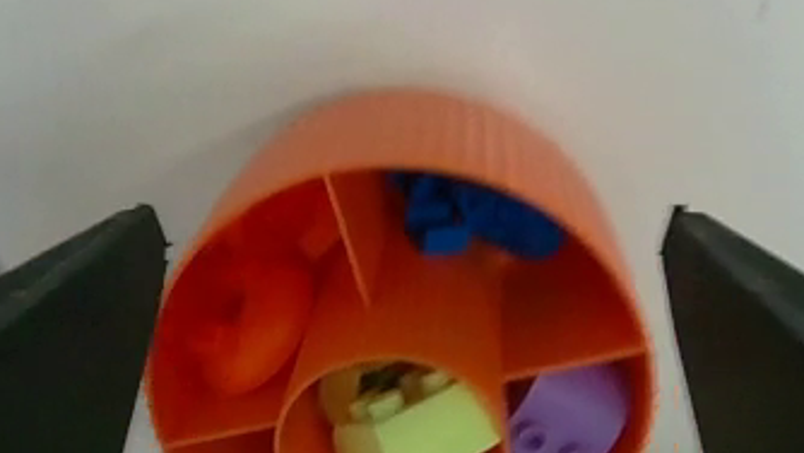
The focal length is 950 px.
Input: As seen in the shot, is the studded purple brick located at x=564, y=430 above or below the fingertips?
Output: The studded purple brick located at x=564, y=430 appears below the fingertips in the shot.
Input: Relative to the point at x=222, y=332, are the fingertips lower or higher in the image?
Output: The fingertips are higher in the image.
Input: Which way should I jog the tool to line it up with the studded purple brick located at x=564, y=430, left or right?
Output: Right.
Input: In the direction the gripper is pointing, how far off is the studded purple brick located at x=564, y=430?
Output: That'd be 2.5 cm.
